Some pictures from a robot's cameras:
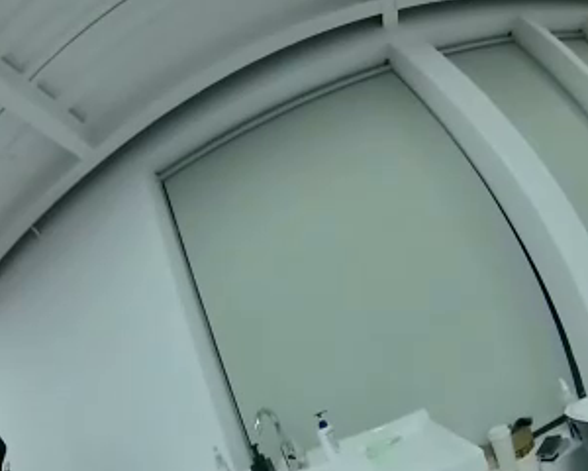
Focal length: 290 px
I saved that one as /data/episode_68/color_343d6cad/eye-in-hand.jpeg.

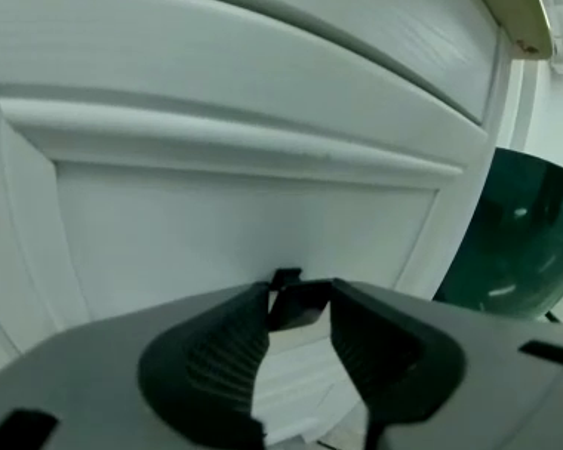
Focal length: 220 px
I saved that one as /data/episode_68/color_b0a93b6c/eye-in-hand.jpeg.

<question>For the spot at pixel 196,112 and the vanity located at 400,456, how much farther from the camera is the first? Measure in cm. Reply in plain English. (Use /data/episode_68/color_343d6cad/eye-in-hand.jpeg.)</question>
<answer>110.0 centimeters farther.</answer>
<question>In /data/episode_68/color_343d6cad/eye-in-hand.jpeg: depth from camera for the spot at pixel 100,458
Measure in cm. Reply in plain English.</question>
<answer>Its depth is about 99.3 centimeters.</answer>
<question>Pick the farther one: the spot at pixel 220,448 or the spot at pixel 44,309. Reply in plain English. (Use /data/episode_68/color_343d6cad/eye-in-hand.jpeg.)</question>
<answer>The spot at pixel 44,309 is the more distant one.</answer>
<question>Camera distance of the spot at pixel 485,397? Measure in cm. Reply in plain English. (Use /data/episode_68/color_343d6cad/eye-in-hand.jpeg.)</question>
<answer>Looks like 99.0 centimeters.</answer>
